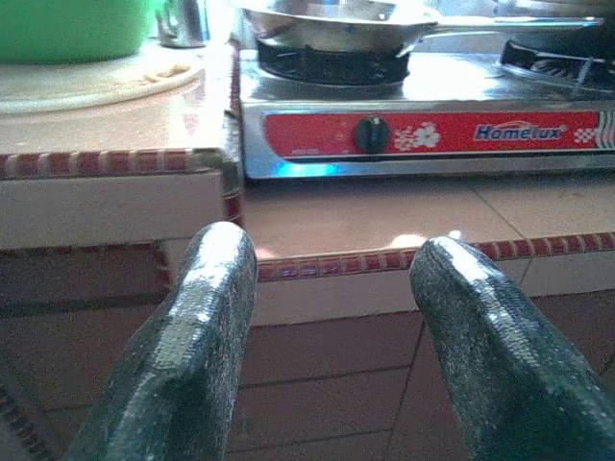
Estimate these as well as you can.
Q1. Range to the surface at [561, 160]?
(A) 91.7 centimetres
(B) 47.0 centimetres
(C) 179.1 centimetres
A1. B

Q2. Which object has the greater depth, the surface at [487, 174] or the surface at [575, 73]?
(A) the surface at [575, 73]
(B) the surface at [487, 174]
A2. A

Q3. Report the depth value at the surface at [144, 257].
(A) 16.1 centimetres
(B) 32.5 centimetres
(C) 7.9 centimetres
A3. B

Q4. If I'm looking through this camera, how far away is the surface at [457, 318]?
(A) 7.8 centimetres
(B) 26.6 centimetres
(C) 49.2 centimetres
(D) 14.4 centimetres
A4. A

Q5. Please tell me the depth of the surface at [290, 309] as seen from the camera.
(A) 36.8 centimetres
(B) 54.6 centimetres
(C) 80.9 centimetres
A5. A

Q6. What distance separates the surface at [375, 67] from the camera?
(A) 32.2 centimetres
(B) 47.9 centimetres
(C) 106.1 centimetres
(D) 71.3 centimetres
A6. B

